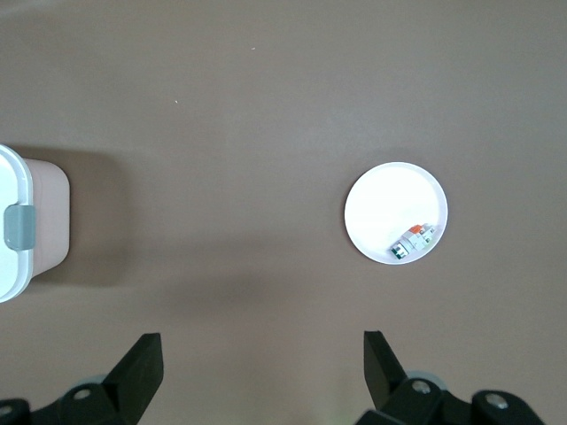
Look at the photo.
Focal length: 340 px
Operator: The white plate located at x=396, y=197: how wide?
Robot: 18.4 cm
